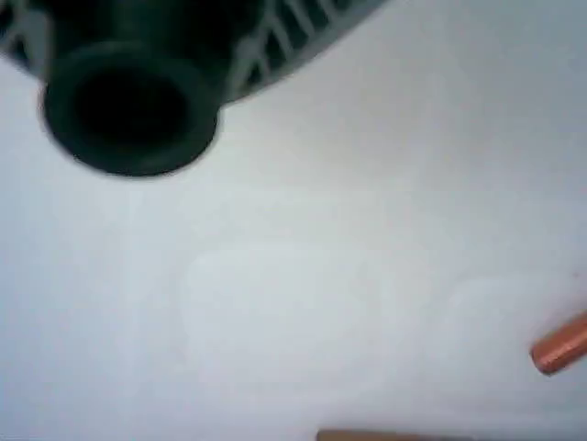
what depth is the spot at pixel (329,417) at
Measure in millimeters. 171 millimeters.
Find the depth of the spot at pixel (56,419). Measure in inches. 6.6 inches.
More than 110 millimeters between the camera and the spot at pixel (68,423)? Yep.
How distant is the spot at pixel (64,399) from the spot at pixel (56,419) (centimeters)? 0.8 centimeters.
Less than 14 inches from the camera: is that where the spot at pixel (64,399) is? Yep.
